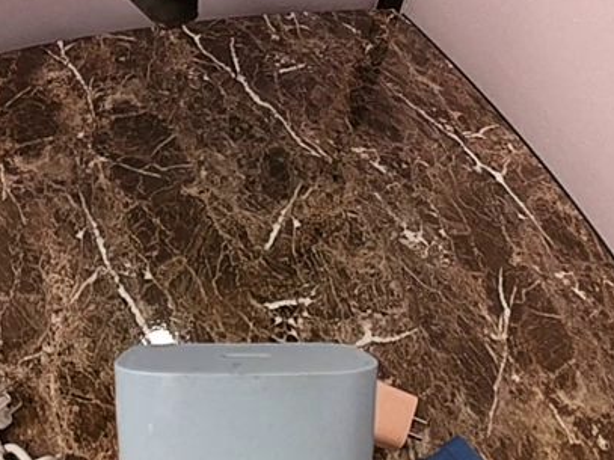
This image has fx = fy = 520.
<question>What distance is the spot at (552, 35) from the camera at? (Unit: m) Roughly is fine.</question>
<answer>0.57 m</answer>
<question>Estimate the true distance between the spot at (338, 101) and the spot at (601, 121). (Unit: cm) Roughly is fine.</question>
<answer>32 cm</answer>
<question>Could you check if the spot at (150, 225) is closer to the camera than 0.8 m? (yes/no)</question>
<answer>yes</answer>
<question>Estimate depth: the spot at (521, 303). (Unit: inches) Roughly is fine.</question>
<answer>18 in</answer>
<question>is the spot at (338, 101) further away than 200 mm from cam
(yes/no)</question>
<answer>yes</answer>
